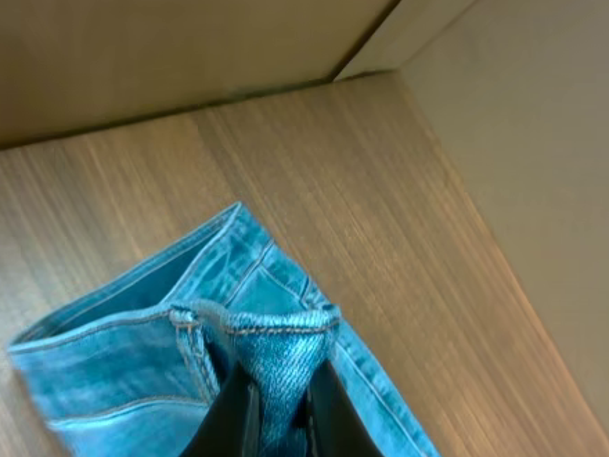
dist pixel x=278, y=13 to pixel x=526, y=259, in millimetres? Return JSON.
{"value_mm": 361}
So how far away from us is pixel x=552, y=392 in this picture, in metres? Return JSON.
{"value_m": 0.470}
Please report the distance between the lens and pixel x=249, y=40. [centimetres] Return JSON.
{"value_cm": 32.0}
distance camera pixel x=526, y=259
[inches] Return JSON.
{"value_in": 19.1}
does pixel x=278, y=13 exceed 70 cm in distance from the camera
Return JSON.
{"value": false}
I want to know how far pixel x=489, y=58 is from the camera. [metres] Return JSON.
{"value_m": 0.443}
